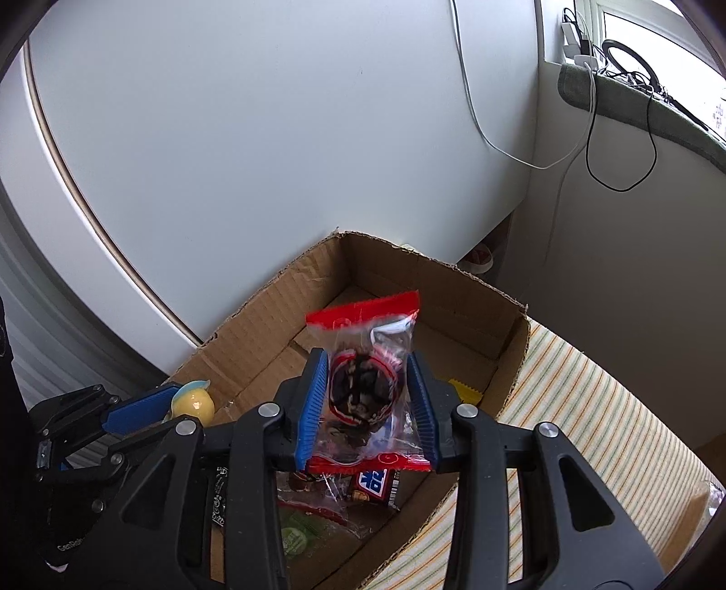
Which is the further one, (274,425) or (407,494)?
(407,494)

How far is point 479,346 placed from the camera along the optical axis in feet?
0.64

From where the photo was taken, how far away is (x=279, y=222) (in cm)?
19.9

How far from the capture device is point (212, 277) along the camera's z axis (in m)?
0.18

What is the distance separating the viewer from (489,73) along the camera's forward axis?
248 mm

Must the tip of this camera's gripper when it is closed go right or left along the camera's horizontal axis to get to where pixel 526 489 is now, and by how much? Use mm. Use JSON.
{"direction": "right", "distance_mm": 44}

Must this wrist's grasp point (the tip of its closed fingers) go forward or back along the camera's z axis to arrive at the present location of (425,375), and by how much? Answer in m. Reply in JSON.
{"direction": "back", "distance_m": 0.033}

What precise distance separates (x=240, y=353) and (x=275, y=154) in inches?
5.86

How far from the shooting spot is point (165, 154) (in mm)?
118

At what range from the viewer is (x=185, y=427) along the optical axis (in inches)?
2.41

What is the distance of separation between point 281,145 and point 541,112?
487 mm

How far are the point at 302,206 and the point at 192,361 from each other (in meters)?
0.14

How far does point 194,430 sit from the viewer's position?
0.202 feet

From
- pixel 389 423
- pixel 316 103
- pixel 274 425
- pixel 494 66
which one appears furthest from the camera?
pixel 494 66

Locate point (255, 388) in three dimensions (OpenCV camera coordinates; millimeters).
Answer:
(-89, 83, 208)

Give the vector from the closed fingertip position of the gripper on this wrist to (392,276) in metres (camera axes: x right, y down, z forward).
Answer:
(0.021, -0.045, 0.091)

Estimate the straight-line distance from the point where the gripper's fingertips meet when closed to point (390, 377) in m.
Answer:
0.03

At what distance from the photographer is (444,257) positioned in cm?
40.3

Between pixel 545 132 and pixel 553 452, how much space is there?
553 mm

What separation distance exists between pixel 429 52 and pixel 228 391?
13.73 inches

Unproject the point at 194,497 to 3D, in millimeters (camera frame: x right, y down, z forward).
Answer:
(-40, 50, 43)

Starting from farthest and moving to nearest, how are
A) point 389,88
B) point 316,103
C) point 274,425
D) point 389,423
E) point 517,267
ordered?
point 517,267, point 389,88, point 316,103, point 389,423, point 274,425

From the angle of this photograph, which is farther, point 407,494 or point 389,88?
point 389,88

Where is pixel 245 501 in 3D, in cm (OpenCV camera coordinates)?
(-2.5, 4.5, 4.2)

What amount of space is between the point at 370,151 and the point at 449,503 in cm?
27.2

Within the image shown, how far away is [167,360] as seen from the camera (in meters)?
0.17
